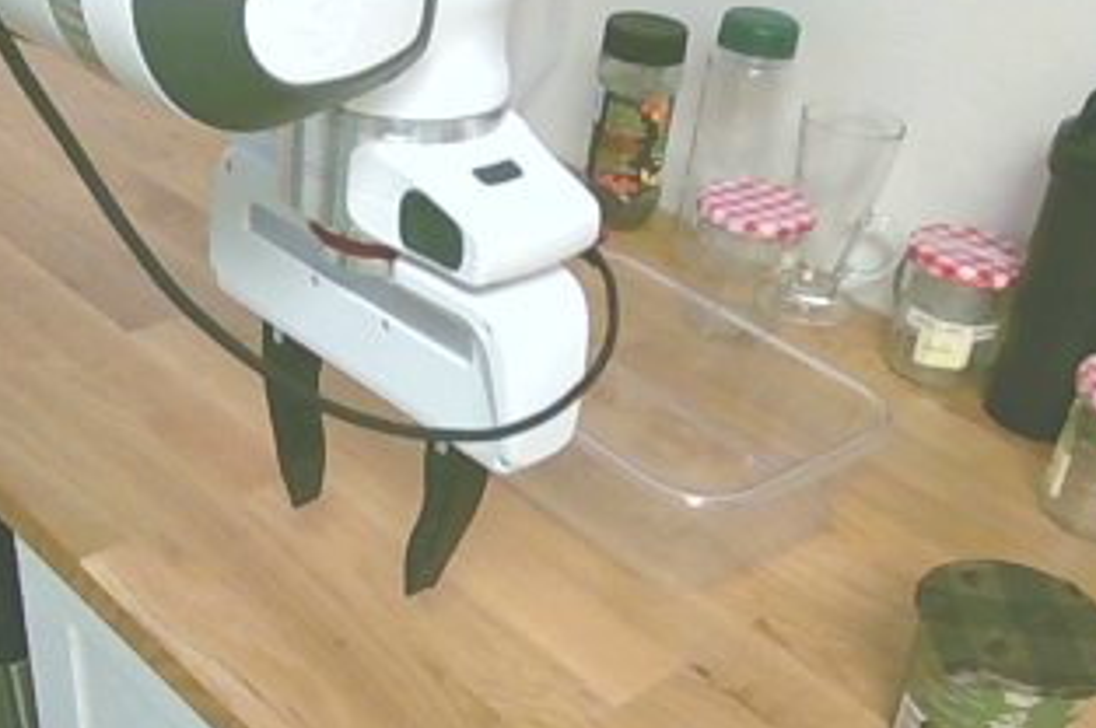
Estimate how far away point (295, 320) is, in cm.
59.8
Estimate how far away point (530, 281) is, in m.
0.508
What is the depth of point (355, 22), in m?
0.422
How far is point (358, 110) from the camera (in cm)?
49.5
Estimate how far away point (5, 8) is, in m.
0.453
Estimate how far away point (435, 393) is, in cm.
54.8
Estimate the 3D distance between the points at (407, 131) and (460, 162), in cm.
2.3
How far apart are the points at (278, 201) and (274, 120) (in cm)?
14.8
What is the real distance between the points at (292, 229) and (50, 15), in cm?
16.1
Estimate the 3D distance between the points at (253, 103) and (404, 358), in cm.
15.2
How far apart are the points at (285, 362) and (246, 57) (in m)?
0.232
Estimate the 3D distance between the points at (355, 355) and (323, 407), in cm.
7.5
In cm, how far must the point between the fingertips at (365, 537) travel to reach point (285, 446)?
5.8
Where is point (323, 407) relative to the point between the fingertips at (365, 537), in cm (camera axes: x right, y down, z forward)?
-1.9, -6.1, -0.6
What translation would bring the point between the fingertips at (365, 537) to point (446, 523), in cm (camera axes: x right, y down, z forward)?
3.9, -0.5, -5.6
